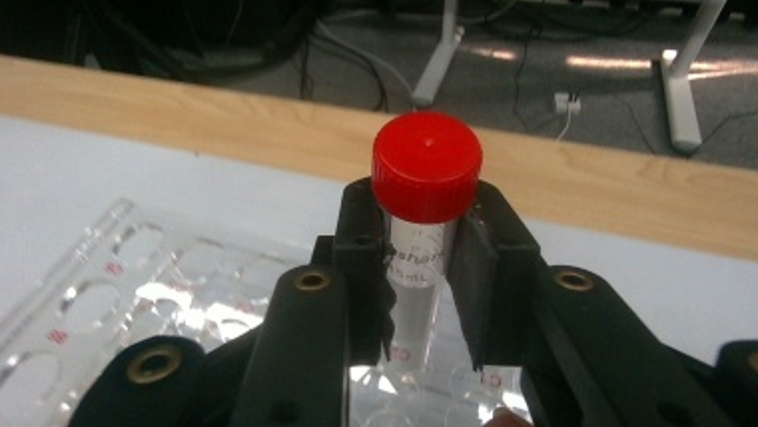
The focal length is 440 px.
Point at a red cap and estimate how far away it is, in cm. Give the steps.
Position in the image: (425, 150)
Endpoints: (426, 112), (426, 222)
Size in the image = 222 - 112 = 110 px
Real size ≈ 1.9 cm
Distance = focal length · real size / size in the image = 440 · 1.9 / 110 = 7.6 cm
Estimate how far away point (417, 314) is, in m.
0.093
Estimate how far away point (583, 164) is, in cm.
29.6
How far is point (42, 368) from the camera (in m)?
0.191
